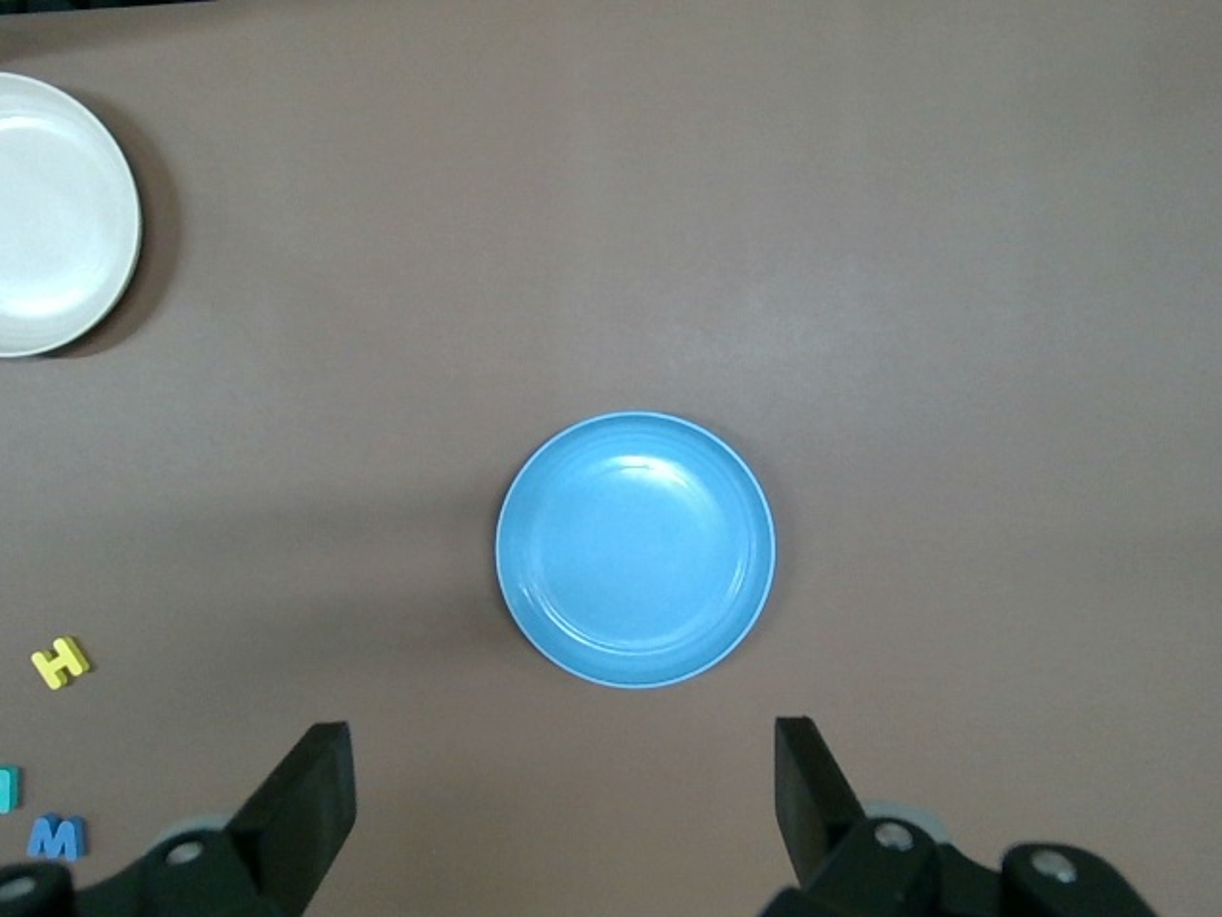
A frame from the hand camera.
For a robot that picked up the blue plate seen at (634, 533), which way would it carry it to reach the cream-white plate seen at (69, 199), left or right in the frame? Answer: Left.
The cream-white plate seen at (69, 199) remains still. In the picture, must the blue plate seen at (634, 533) travel down or up to get to it? Answer: Up.
Would the gripper, opening to 6 inches, be too small for the blue plate seen at (634, 533)? Reply YES or NO. Answer: YES.
